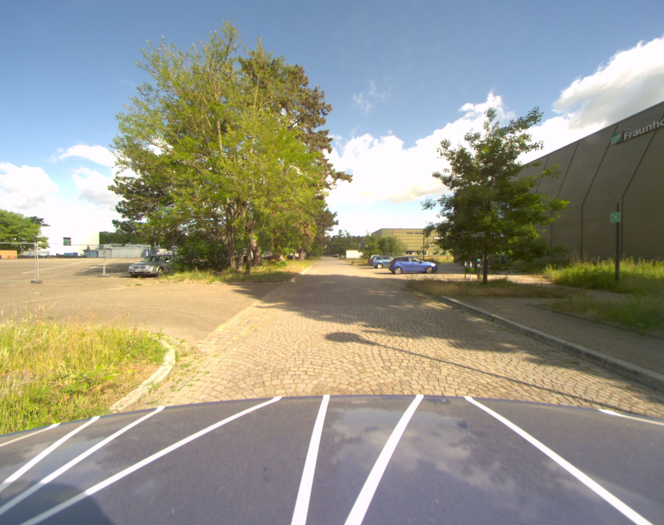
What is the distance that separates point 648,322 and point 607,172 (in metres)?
19.7

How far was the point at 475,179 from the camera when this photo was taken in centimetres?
1108

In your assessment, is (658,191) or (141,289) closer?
(141,289)

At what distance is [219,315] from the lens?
7.65 meters

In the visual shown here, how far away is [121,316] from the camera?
7.34 m

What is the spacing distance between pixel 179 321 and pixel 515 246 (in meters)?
11.7

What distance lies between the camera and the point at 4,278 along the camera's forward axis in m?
16.6

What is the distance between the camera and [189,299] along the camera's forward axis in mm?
9863

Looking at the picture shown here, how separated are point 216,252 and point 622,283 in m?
19.6

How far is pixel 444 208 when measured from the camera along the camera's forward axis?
456 inches

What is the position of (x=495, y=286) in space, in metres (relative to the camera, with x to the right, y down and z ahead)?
(6.72, 1.00, 11.55)

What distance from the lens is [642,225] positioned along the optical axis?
55.7ft

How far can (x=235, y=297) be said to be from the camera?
1063 cm

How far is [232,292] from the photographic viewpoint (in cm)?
1183

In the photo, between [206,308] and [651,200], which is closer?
[206,308]

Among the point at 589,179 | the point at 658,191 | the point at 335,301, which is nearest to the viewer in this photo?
the point at 335,301

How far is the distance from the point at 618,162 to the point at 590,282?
446 inches

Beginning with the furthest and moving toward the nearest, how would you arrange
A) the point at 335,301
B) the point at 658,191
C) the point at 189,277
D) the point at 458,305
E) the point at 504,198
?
1. the point at 658,191
2. the point at 189,277
3. the point at 504,198
4. the point at 335,301
5. the point at 458,305

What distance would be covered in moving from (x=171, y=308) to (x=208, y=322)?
2234 millimetres

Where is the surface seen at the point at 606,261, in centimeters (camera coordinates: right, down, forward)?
(1627, -9, 1671)

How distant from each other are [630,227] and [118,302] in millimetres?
27326

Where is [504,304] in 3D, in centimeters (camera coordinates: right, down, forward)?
(542, 131, 884)

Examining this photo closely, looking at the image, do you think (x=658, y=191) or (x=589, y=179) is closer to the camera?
(x=658, y=191)
